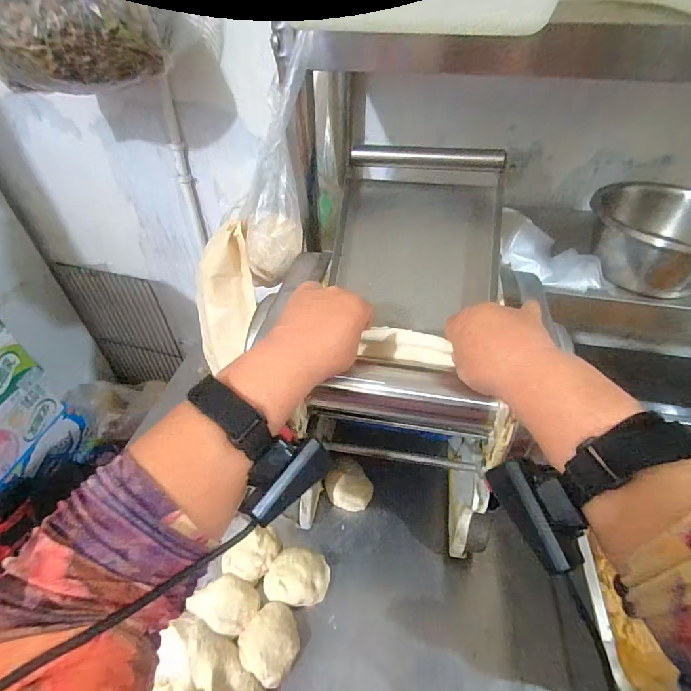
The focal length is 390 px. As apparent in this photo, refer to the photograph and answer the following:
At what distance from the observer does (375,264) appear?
0.481 m

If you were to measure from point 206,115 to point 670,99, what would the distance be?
2.491 feet

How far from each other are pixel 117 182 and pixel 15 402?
0.513 meters

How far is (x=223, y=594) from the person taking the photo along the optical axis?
51.2 cm

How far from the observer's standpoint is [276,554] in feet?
1.802

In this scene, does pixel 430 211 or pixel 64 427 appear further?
pixel 64 427

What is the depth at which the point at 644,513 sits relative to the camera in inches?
7.92

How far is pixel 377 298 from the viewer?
461 mm

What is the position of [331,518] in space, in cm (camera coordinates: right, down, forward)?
(-2.2, 26.5, 60.5)

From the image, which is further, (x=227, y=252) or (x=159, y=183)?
(x=159, y=183)

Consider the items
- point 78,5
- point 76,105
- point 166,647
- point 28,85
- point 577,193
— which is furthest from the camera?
point 76,105

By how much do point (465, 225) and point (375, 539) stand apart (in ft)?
1.499

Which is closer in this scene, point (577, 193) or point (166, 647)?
point (166, 647)

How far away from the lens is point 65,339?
114.7 centimetres

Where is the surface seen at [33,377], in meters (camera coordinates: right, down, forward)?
(-0.649, 0.066, 0.819)

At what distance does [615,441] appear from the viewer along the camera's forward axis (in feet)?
0.726

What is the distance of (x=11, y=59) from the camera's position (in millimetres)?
543

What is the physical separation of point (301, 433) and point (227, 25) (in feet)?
2.179

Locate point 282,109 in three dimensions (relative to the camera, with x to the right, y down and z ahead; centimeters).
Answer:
(-6.6, -24.9, 41.6)

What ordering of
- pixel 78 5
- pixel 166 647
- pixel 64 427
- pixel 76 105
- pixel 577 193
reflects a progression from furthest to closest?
1. pixel 64 427
2. pixel 76 105
3. pixel 577 193
4. pixel 78 5
5. pixel 166 647

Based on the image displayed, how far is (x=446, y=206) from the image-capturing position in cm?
49.9

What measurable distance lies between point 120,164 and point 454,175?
741mm

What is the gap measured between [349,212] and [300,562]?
1.537ft
